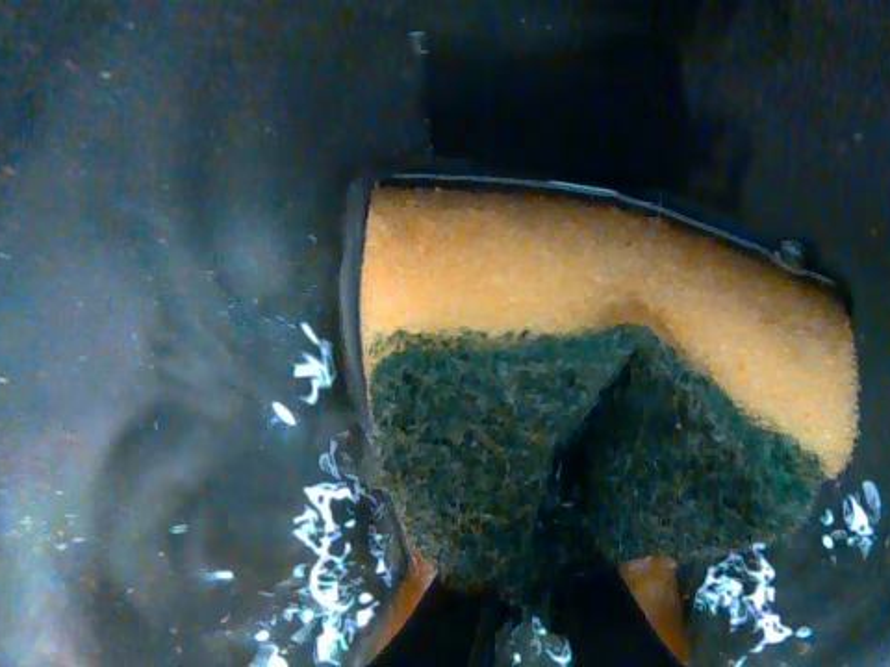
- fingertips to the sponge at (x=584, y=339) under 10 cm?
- yes
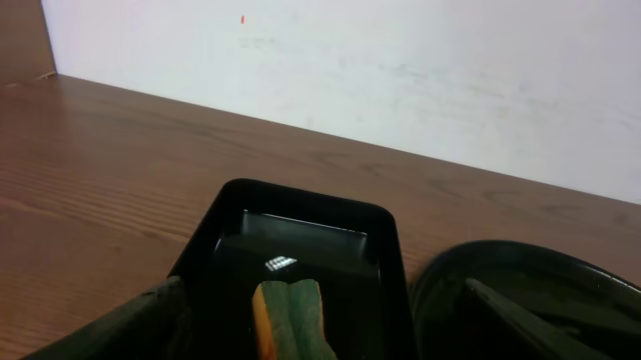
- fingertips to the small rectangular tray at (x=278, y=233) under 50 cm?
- yes
